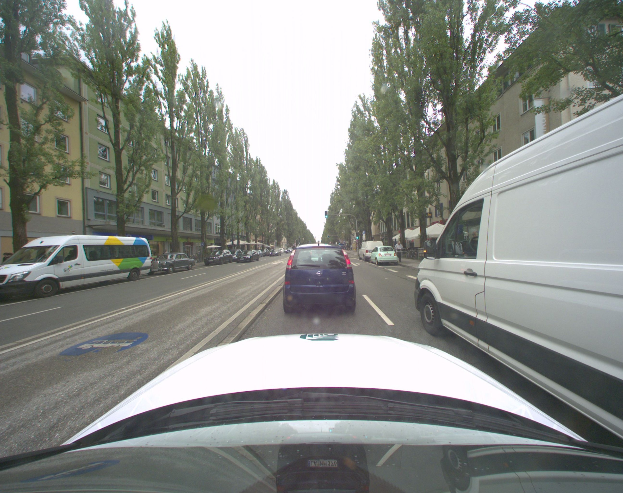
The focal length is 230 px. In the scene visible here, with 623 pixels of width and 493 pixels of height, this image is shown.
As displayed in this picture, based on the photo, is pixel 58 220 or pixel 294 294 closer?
pixel 294 294

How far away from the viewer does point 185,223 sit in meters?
38.8

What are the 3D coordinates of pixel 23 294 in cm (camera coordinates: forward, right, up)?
(869, -1091, -180)

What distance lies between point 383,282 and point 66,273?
44.3 feet

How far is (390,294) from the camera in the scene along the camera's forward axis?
7170 millimetres

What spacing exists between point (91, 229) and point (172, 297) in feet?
77.6

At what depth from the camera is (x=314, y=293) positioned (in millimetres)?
5001

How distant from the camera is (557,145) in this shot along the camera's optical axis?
1.93 meters

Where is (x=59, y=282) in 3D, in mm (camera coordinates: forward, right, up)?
(9671, -10641, -1519)

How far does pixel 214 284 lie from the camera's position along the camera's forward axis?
9422mm

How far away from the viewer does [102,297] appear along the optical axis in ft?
27.7

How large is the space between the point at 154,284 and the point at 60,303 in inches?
150

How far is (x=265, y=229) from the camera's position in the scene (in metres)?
62.0

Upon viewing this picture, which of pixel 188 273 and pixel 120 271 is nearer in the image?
pixel 120 271

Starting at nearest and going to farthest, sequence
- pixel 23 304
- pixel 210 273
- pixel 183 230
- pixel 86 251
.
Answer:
pixel 23 304 → pixel 86 251 → pixel 210 273 → pixel 183 230

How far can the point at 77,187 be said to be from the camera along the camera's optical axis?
21.6 meters

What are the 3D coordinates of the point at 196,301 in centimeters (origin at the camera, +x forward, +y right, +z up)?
(634, -325, -150)

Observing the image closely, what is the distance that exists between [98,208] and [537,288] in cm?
3594

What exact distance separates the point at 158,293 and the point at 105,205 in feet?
76.3

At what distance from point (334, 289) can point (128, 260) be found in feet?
45.3

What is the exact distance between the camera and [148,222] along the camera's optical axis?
30143mm

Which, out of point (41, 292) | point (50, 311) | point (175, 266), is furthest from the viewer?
point (175, 266)

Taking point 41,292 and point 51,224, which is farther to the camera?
point 51,224
